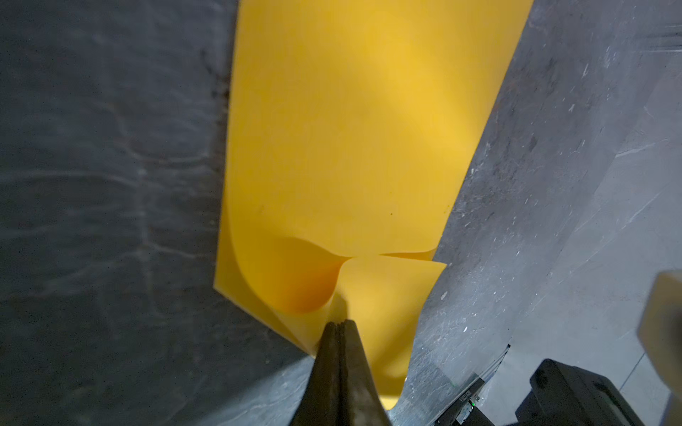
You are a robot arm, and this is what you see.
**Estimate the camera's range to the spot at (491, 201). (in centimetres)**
15.1 centimetres

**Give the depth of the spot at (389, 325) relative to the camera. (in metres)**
0.119 metres

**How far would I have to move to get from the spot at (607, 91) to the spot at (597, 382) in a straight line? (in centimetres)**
27.1 centimetres

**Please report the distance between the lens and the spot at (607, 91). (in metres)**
0.238 metres

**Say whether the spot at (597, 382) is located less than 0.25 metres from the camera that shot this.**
yes

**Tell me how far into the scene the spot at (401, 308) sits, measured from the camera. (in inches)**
4.7 inches

